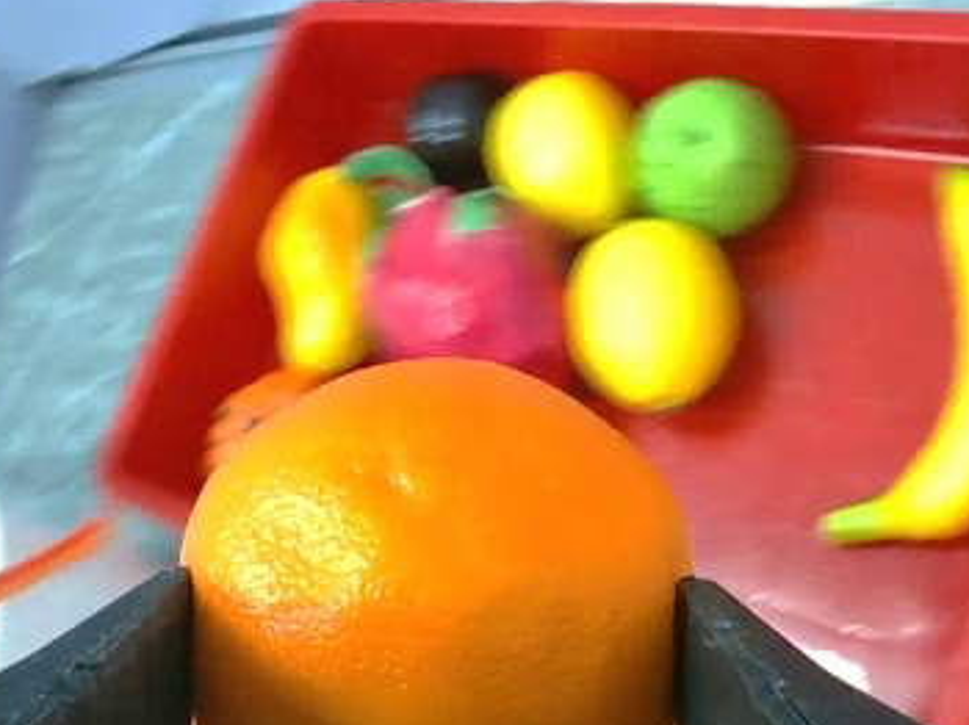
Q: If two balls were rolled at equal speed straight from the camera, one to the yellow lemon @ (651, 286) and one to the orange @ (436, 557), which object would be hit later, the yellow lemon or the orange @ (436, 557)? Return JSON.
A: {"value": "the yellow lemon"}
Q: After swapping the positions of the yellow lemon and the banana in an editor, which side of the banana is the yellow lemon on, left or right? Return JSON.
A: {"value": "right"}
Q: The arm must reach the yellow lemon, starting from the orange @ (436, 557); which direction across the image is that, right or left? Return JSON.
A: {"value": "right"}
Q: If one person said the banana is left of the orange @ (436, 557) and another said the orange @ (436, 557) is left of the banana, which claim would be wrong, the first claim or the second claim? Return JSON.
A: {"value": "the first claim"}
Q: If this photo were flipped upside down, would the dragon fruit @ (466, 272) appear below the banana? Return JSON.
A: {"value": "yes"}
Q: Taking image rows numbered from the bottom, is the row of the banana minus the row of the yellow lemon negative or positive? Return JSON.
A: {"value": "negative"}
